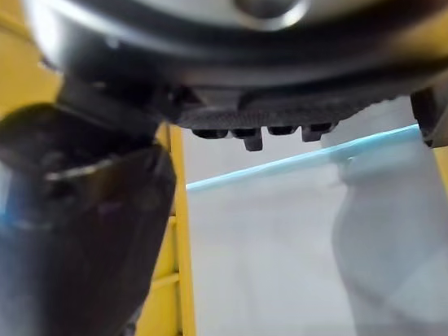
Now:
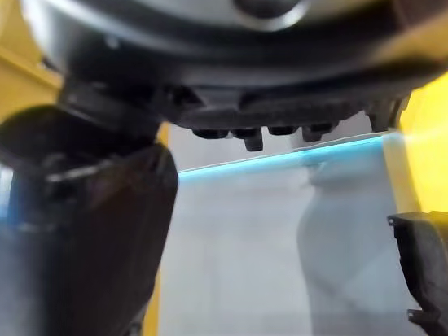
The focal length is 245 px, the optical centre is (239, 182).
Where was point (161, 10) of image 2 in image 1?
moved
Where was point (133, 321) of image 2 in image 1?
on the gripper
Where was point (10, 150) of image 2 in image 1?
on the gripper
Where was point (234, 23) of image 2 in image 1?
moved
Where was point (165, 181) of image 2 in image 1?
on the gripper
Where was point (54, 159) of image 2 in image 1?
on the gripper
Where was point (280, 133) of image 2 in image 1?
on the gripper
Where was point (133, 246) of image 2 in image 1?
on the gripper
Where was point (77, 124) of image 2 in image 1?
on the gripper
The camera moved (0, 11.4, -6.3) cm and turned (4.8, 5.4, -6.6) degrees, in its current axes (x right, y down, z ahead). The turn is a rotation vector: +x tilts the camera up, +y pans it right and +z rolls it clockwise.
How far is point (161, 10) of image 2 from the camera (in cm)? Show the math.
Same point in image 1: it moved, so can't triangulate
Depth ≈ 3.9 cm
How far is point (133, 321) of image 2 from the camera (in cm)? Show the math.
Same point in image 1: it moves with the camera, so can't triangulate
Depth ≈ 6.2 cm
